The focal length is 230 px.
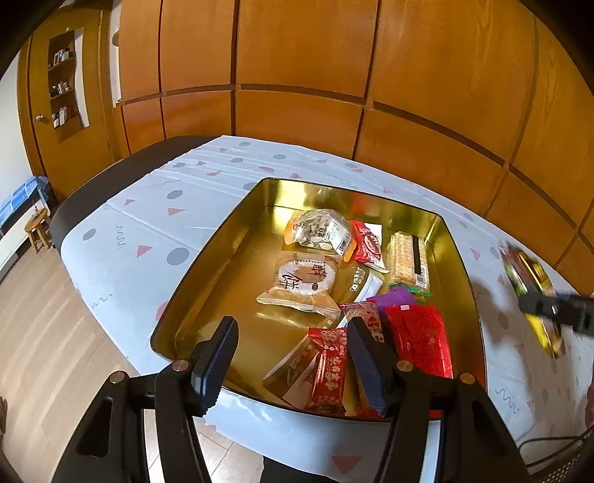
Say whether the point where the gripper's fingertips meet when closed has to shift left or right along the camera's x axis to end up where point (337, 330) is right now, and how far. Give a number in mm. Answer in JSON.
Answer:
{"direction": "right", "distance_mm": 38}

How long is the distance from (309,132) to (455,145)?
374 millimetres

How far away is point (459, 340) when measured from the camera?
0.595 feet

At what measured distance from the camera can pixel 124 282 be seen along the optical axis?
22.7 centimetres

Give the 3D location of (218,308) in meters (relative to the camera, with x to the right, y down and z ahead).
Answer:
(-0.074, 0.050, 0.217)

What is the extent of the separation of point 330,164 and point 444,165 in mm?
284

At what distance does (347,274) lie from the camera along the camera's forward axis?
0.236m

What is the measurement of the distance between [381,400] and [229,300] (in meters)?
0.188

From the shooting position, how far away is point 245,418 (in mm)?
150

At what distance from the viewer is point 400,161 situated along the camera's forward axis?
0.479m

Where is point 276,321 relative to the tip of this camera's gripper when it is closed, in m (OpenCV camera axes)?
(-0.016, 0.027, 0.083)

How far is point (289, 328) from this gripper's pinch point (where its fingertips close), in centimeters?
8.6

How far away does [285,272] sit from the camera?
21.5cm

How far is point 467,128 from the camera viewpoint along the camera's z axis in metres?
0.337

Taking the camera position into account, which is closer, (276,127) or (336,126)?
(336,126)

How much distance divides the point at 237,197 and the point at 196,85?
0.544m

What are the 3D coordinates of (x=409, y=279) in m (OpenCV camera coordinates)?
(0.133, 0.024, 0.236)

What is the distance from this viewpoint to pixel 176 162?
46.5cm

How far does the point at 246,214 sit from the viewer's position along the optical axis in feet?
0.941

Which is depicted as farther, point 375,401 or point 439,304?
point 439,304

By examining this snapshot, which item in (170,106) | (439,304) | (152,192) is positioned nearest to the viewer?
(439,304)

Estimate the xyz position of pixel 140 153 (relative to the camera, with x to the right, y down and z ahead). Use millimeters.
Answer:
(-465, -319, 532)

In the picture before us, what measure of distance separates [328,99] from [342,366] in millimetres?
557

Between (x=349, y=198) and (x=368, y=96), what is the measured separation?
321 millimetres

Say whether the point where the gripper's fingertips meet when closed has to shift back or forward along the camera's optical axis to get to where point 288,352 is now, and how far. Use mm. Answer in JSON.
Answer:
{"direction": "forward", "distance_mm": 62}

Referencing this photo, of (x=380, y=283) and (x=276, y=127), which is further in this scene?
(x=276, y=127)

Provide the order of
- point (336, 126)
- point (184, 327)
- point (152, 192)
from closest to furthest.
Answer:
1. point (184, 327)
2. point (152, 192)
3. point (336, 126)
